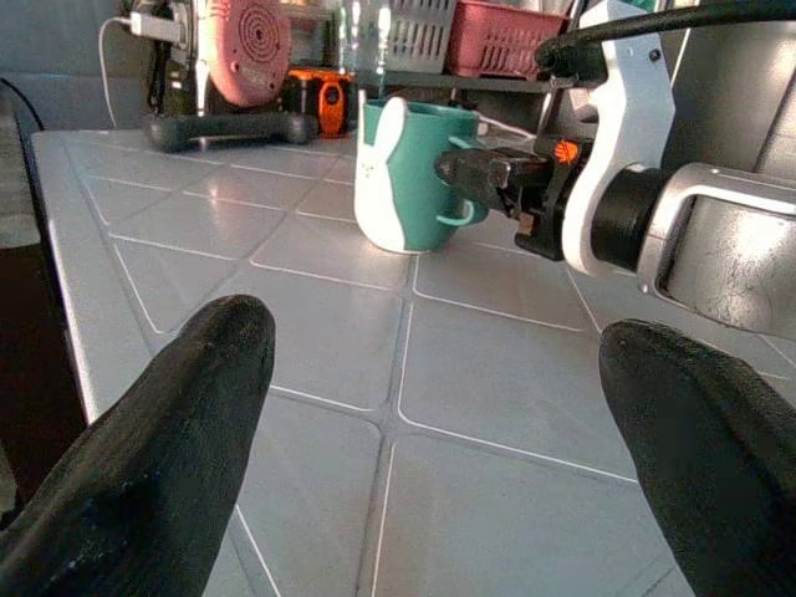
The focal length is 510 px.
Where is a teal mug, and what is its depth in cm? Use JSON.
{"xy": [407, 210], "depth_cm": 33.2}
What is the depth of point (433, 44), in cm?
86.1
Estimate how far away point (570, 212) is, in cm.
23.0
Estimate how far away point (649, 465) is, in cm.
8.3
